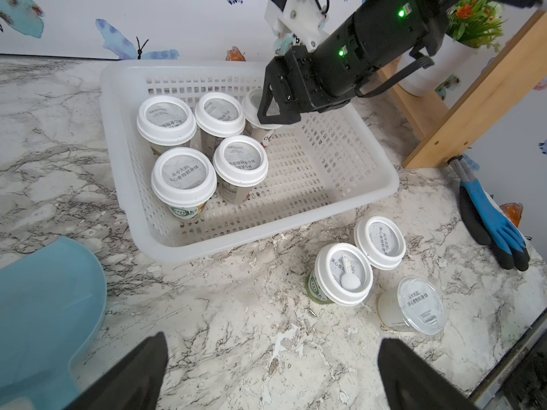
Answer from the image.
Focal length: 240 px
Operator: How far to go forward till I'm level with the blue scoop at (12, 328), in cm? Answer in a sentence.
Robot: Ignoring sideways offset, the blue scoop at (12, 328) is ahead of the fingertips along the gripper's axis by 9.5 cm.
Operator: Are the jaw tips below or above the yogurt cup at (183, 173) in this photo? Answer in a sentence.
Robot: In the photo, the jaw tips are below the yogurt cup at (183, 173).
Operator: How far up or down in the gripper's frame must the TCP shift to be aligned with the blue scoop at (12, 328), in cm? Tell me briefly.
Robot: Go 10.7 cm down.
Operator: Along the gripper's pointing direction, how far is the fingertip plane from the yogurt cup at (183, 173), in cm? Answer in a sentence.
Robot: Only counting the approach direction, the yogurt cup at (183, 173) is forward of the fingertip plane by 19.1 cm.
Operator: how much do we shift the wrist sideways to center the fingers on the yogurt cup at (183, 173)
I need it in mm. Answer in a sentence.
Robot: The lateral move that lines the hand up with the yogurt cup at (183, 173) is 99 mm to the left.
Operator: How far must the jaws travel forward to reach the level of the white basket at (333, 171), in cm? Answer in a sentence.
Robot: The forward distance from the fingertips along the approach axis to the white basket at (333, 171) is 33.4 cm.
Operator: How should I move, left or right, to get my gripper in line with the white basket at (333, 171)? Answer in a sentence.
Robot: Compared with the jaws, the white basket at (333, 171) is off to the right.
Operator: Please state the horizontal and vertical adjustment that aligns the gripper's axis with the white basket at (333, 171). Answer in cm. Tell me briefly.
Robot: Move 10.6 cm to the right and 3.5 cm down.
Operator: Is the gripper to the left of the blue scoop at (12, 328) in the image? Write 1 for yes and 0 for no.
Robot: 0
